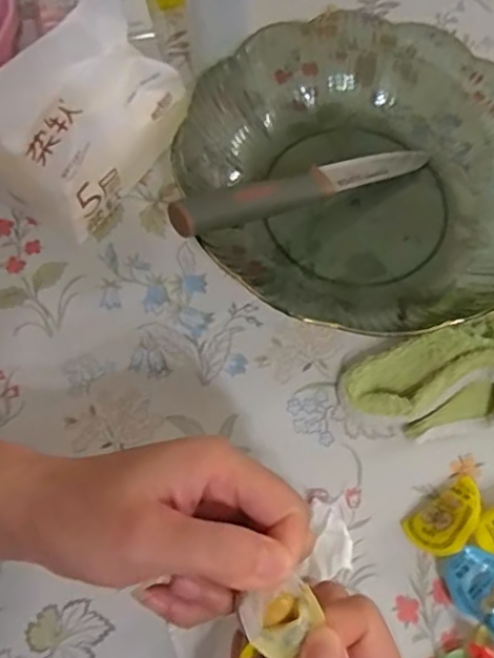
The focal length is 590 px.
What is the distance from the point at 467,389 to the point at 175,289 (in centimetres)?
19.5

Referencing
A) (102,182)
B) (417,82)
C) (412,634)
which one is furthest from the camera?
(417,82)

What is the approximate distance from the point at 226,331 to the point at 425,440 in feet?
0.459

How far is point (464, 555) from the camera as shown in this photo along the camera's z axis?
1.040ft

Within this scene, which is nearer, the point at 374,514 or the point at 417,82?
the point at 374,514

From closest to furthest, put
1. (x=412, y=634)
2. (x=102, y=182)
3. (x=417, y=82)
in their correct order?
(x=412, y=634), (x=102, y=182), (x=417, y=82)

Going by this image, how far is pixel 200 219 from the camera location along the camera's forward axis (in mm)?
329

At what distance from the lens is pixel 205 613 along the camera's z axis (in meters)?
0.245

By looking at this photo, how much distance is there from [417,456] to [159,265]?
20.6 cm

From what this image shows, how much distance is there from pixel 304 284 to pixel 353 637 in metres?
0.221

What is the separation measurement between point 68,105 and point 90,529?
9.83 inches

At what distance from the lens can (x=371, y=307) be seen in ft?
1.261

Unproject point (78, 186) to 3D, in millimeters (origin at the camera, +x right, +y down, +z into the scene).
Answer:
(-102, -87, 362)

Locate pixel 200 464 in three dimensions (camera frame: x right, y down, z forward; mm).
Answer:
(-18, 53, 237)

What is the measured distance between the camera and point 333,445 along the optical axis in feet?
1.167

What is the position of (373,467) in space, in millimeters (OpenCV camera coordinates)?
(75, 82, 350)

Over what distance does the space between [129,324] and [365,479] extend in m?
0.175

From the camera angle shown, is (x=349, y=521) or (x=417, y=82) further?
(x=417, y=82)

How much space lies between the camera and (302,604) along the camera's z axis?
226 millimetres

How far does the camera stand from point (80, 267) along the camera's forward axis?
0.397 metres

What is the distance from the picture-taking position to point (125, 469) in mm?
237

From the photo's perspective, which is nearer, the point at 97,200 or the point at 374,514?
the point at 374,514

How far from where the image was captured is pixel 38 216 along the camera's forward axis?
1.347 ft
